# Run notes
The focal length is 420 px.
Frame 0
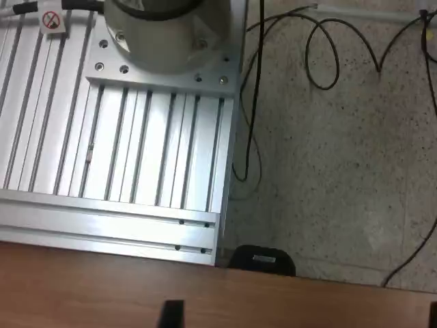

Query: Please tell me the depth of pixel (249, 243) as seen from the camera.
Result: Pixel (249, 243) appears at a camera distance of 1.25 metres.
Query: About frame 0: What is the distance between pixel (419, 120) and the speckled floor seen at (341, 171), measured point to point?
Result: The 3D distance between pixel (419, 120) and the speckled floor seen at (341, 171) comes to 0.30 metres.
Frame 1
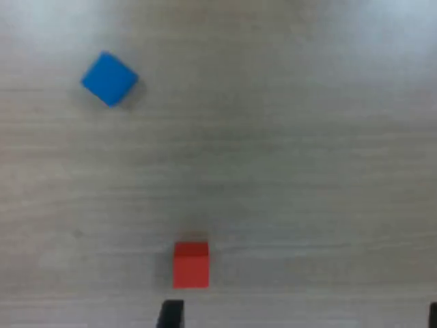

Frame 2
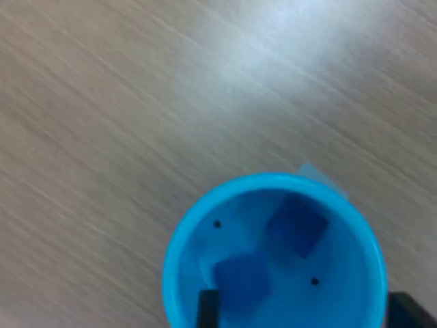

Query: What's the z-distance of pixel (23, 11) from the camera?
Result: The camera sees pixel (23, 11) at a depth of 0.27 metres.
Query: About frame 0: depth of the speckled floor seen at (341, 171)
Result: Looking through the camera, the speckled floor seen at (341, 171) is about 1.29 metres away.
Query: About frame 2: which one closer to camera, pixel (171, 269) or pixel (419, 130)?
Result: Measured from the camera, the closer of pixel (171, 269) and pixel (419, 130) is pixel (171, 269).
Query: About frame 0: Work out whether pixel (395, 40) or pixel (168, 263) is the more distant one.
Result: Of pixel (395, 40) and pixel (168, 263), the more distant from the viewpoint is pixel (395, 40).
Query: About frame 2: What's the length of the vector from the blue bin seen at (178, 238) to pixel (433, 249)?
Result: As the crow flies, the blue bin seen at (178, 238) to pixel (433, 249) is 0.16 metres.
